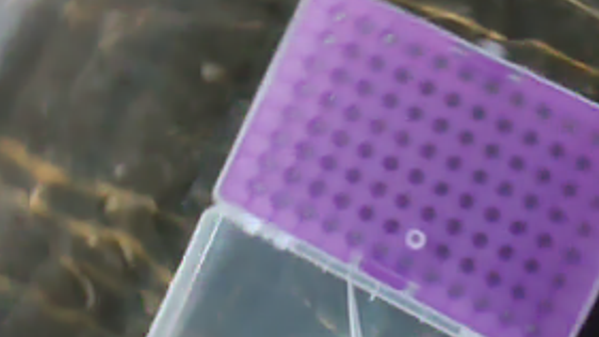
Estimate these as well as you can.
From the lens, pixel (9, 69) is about 37.3 centimetres away.
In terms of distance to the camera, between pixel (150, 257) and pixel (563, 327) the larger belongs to pixel (150, 257).
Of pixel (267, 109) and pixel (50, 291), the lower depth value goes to pixel (267, 109).
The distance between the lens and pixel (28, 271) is 37.6 centimetres.
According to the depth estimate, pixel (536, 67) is 33.6 centimetres from the camera.
